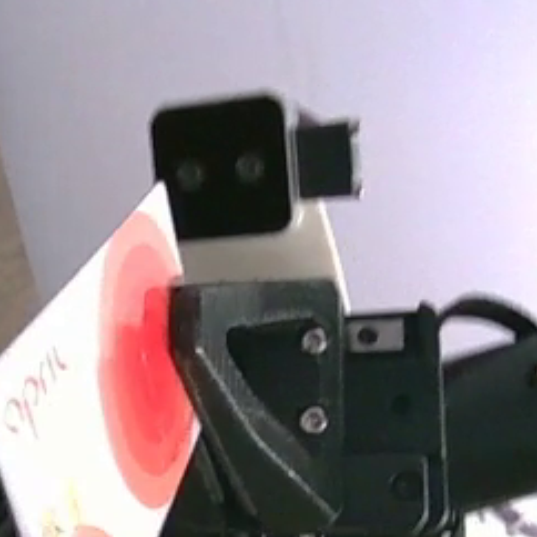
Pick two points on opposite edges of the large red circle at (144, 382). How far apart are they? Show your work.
Actual span ~ 4.9 cm
Endpoints: (128, 221), (157, 506)
Apparent span = sqrt((157 - 128)**2 + (506 - 221)**2) = 286 px
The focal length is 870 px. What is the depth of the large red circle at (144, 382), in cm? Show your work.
Depth = focal length * actual span / apparent span = 870 * 4.9 / 286 = 14.9 cm
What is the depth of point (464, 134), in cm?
69.3
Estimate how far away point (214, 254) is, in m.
0.260
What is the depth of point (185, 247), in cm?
26.2
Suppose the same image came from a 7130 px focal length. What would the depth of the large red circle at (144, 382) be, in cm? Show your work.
Depth = focal length * actual span / apparent span = 7130 * 4.9 / 286 = 122.2 cm
